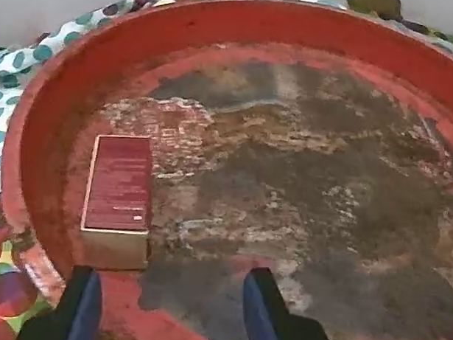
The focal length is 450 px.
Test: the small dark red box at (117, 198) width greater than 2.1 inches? No.
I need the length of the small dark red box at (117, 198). About 2.6 inches.
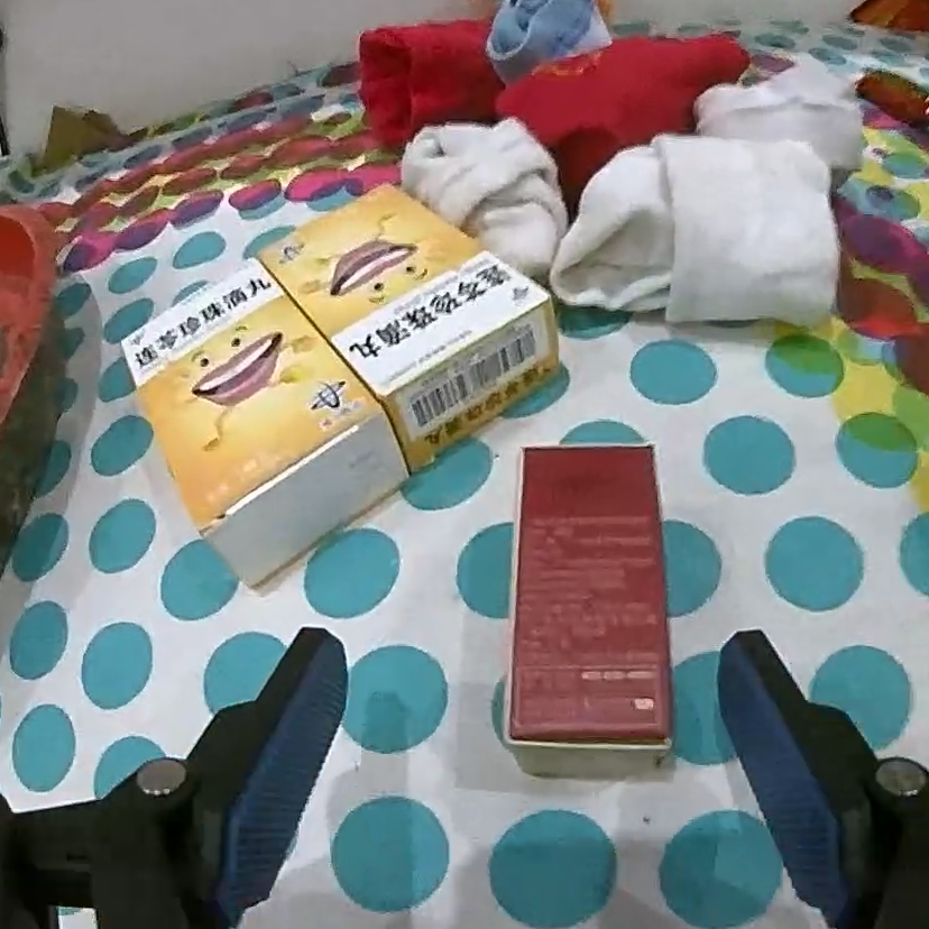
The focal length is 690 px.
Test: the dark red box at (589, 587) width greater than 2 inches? No.
